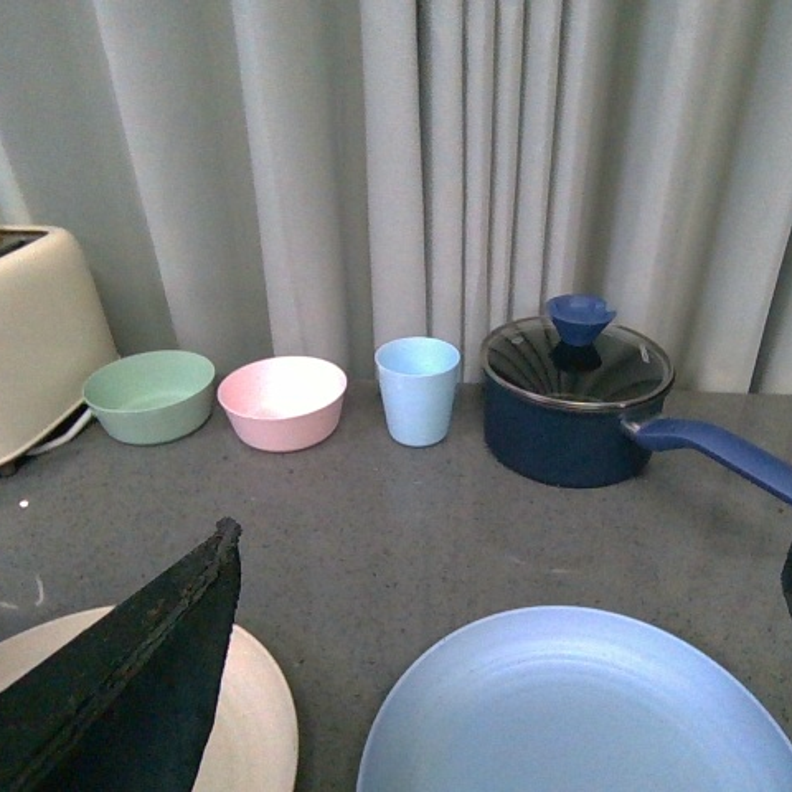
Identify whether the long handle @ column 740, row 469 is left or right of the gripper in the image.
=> Right.
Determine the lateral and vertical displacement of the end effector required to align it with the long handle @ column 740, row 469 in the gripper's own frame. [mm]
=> 186 millimeters right, 192 millimeters down.
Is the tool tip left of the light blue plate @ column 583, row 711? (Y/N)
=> Y.
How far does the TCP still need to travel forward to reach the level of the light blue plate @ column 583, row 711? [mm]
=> About 158 millimeters.
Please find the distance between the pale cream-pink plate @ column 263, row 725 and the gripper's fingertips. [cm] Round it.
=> About 30 centimeters.
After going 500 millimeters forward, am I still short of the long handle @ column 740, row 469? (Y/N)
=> N.
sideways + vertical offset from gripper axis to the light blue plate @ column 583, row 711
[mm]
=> 66 millimeters right, 267 millimeters down.
